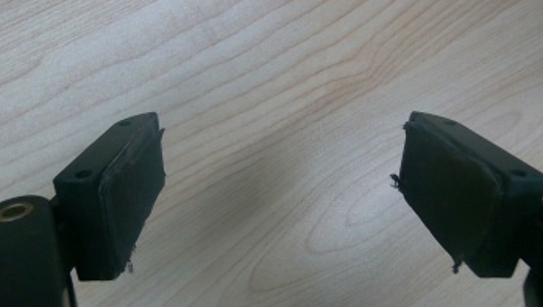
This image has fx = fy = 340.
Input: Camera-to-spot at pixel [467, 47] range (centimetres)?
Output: Roughly 17.1 cm.
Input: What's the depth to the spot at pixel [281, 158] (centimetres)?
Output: Roughly 15.3 cm.
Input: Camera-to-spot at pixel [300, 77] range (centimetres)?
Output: Roughly 15.7 cm.
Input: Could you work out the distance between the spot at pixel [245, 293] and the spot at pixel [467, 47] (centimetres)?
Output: Roughly 16.0 cm.
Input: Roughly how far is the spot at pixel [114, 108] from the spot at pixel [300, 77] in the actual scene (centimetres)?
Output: Roughly 8.4 cm.
